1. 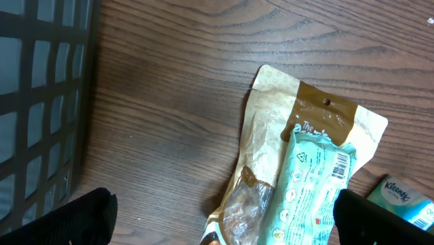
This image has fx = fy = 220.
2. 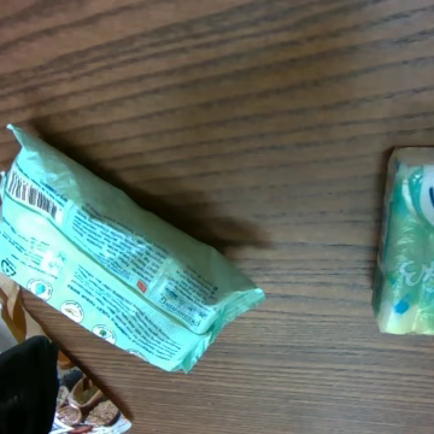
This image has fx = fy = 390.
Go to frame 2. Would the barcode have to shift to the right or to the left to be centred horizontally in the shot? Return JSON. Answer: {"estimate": "right"}
